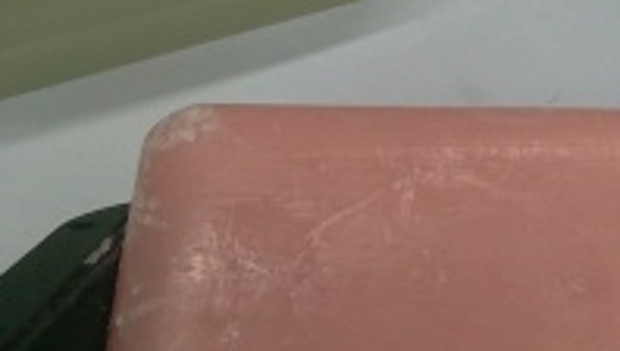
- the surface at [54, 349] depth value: 7 cm.
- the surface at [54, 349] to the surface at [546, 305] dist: 5 cm.
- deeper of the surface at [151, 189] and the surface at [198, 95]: The surface at [198, 95].
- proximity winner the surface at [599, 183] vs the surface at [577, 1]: The surface at [599, 183].
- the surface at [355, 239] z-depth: 8 cm.
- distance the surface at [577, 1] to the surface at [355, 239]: 12 cm.
